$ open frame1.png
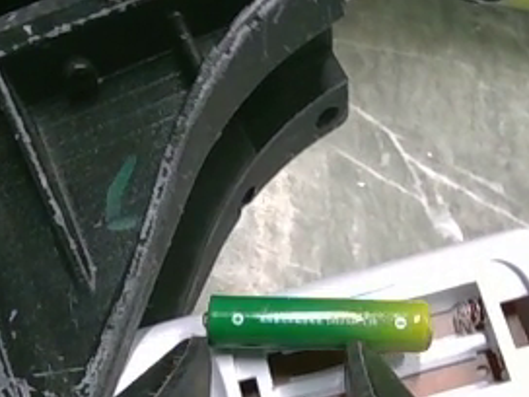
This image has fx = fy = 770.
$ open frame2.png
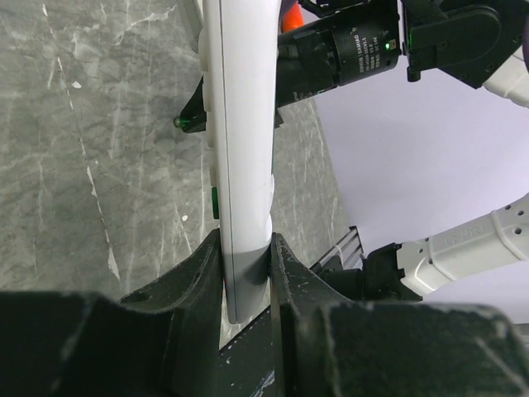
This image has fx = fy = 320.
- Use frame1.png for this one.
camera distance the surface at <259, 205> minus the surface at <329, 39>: 21.9 cm
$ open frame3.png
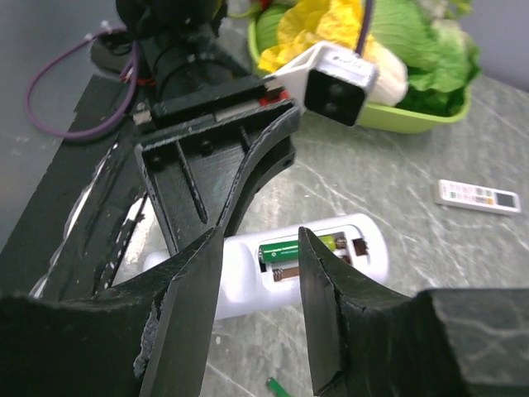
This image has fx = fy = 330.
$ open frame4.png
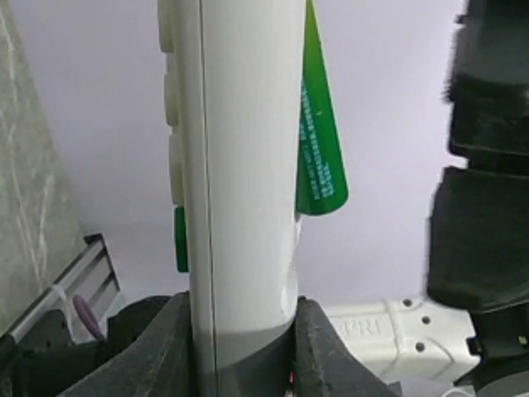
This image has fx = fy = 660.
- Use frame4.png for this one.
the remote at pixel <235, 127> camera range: 9.4 cm
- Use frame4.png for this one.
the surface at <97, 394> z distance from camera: 9.0 cm
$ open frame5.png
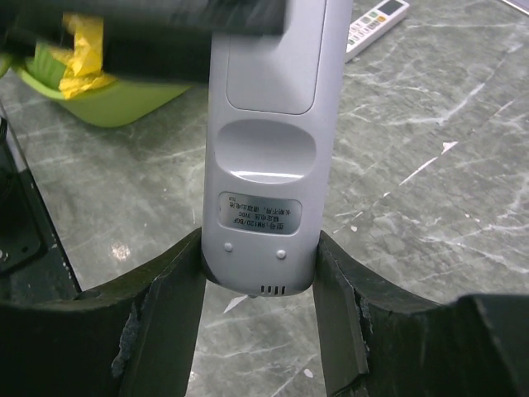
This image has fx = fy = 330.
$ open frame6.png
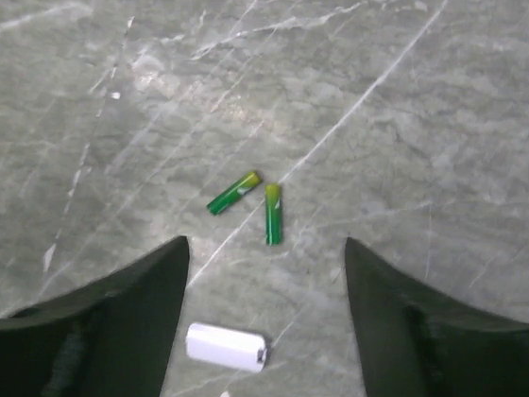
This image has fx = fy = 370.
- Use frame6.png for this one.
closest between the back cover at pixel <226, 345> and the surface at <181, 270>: the surface at <181, 270>
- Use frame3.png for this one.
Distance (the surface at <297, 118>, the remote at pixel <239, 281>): 10.3 cm
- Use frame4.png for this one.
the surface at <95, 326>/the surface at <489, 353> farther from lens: the surface at <95, 326>
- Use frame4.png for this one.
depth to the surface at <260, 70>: 9.0 cm
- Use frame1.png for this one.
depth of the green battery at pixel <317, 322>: 14.4 cm
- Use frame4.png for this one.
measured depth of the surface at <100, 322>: 69.1 cm
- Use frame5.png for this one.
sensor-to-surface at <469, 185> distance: 35.6 cm
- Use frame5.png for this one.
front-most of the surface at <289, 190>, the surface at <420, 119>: the surface at <289, 190>
